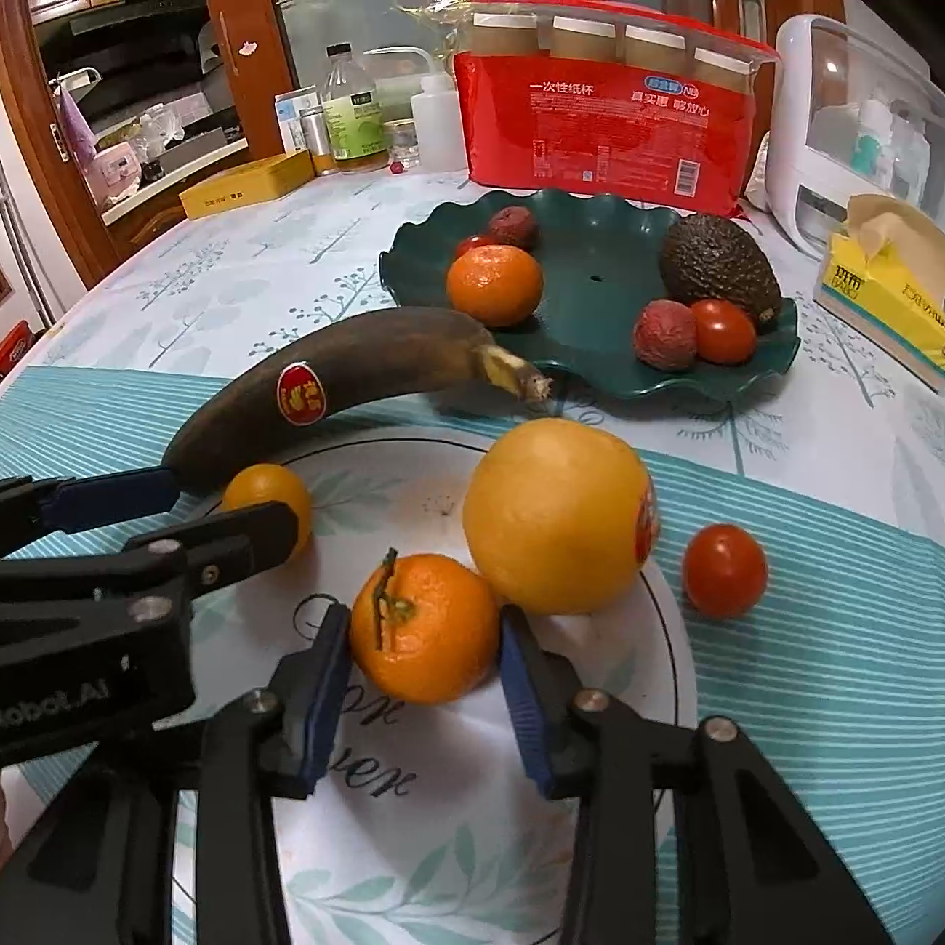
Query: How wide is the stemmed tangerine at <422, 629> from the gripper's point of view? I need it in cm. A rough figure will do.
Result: 4 centimetres.
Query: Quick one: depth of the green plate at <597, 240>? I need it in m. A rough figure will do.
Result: 0.25 metres.
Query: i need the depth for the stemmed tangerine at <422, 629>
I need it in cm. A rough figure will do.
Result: 10 centimetres.
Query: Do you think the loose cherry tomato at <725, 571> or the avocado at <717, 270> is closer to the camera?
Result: The loose cherry tomato.
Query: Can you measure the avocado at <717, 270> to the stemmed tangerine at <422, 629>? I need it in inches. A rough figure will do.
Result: 8 inches.
